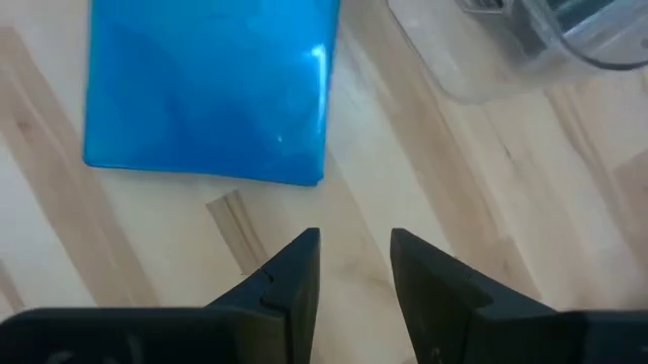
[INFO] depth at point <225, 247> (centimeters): 21.1
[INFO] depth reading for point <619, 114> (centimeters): 23.2
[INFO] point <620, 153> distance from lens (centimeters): 23.3
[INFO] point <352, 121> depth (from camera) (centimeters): 21.6
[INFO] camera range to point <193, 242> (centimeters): 21.0
